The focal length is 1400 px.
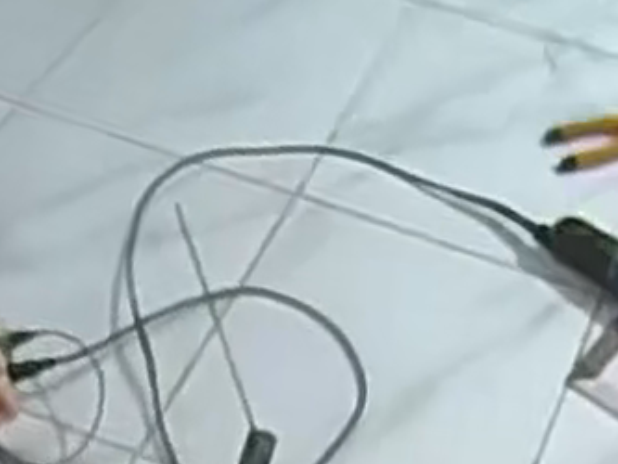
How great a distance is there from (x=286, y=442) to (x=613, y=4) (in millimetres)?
987

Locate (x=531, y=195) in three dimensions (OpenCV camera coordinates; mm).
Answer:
(297, -48, 1858)

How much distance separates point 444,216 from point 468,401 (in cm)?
30.0

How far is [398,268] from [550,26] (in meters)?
0.582

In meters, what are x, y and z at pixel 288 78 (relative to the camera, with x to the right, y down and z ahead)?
(-0.030, -0.225, 2.070)

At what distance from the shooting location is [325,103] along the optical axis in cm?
203.6

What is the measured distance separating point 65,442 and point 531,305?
582mm

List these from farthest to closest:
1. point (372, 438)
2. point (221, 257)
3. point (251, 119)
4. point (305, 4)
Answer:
point (305, 4), point (251, 119), point (221, 257), point (372, 438)

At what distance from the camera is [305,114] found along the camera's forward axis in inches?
79.28

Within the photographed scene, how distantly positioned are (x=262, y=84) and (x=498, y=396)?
0.654m

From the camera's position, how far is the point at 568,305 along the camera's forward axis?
1721 mm

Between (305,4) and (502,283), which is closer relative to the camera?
(502,283)

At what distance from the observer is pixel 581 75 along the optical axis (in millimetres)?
2043

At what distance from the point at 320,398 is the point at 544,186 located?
1.479 feet

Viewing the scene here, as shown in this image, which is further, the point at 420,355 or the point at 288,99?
the point at 288,99

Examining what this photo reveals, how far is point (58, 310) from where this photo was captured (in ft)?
5.678

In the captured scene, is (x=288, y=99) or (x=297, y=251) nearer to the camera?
(x=297, y=251)

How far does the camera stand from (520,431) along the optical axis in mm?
1610

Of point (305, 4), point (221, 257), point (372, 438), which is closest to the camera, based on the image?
point (372, 438)

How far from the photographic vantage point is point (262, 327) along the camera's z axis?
1693 mm

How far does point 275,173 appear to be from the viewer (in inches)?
76.01

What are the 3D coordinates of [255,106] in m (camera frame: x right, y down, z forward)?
(-0.077, -0.180, 2.025)

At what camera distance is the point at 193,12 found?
219.8 centimetres
